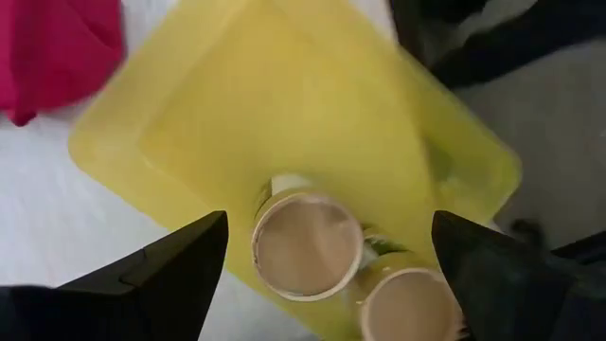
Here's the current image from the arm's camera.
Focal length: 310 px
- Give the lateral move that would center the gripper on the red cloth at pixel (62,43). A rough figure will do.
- 172 mm to the left, approximately.
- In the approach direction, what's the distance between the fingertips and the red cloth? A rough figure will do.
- Approximately 122 mm.
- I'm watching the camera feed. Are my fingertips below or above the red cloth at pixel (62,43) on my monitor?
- In the picture, the fingertips are below the red cloth at pixel (62,43).
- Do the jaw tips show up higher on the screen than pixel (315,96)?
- No.
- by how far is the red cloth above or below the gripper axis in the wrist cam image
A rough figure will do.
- Shift 68 mm up to line up.
